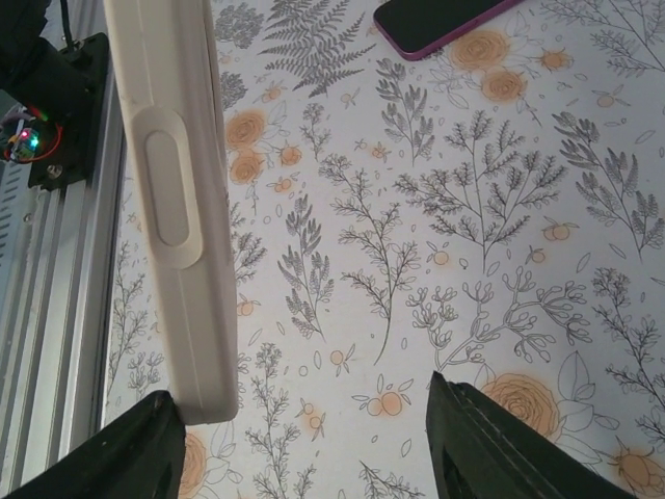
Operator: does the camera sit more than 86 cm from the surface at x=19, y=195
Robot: no
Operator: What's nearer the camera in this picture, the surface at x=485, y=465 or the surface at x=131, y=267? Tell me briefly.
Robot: Should be the surface at x=485, y=465.
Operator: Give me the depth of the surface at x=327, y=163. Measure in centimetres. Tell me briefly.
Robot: Roughly 33.9 cm from the viewpoint.
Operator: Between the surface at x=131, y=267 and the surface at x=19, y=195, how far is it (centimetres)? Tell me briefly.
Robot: ~17.8 cm
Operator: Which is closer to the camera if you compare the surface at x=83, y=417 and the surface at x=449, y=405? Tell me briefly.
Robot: Pretty sure it's the surface at x=449, y=405.
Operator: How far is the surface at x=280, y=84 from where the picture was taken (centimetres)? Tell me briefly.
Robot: Approximately 38.9 cm.
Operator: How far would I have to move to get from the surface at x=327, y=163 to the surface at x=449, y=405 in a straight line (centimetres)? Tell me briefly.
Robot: Around 27.5 cm.
